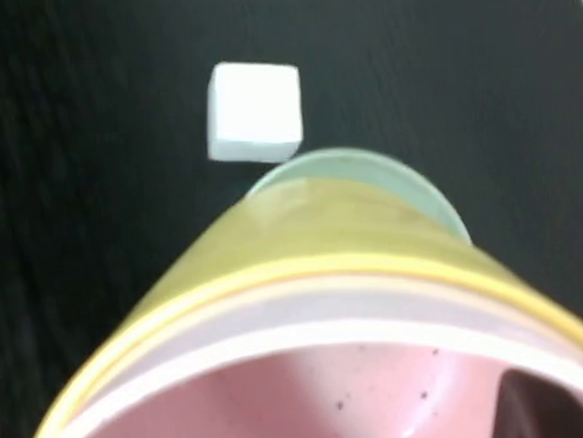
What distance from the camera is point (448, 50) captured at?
41.7 centimetres

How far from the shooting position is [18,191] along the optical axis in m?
0.34

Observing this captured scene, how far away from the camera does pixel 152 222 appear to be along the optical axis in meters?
0.35

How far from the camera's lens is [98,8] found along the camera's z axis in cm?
37.0

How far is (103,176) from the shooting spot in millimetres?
353

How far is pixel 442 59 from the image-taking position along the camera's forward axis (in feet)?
1.36

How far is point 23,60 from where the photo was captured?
35.5 centimetres

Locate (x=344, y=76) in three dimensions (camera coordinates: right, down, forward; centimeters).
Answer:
(2.6, -7.0, 39.8)

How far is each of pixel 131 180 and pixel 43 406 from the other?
10.2 cm

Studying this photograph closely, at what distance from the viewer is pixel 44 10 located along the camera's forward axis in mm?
363

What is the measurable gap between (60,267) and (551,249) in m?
0.23

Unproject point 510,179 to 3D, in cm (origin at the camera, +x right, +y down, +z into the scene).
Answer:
(10.7, -1.9, 40.4)

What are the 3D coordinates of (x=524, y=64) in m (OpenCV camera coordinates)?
(0.120, -0.080, 0.425)

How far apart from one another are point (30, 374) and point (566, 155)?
278mm

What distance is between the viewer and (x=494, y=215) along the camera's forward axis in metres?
0.40

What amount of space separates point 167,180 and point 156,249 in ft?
0.10

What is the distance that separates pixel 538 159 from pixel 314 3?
0.14 metres

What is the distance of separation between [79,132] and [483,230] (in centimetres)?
19.6
